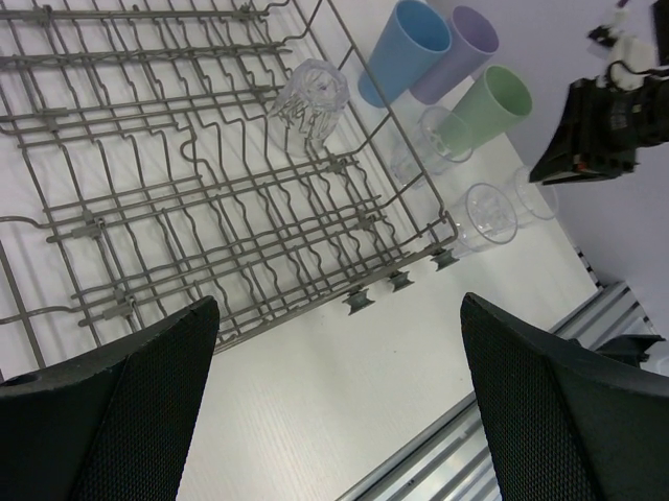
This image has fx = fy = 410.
To protect a centred gripper from the lavender tumbler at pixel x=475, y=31, on which side should a bumper pad go, left or right? -> Right.
Where should a highlight box go to cover the lavender tumbler, right or left? -> Right.
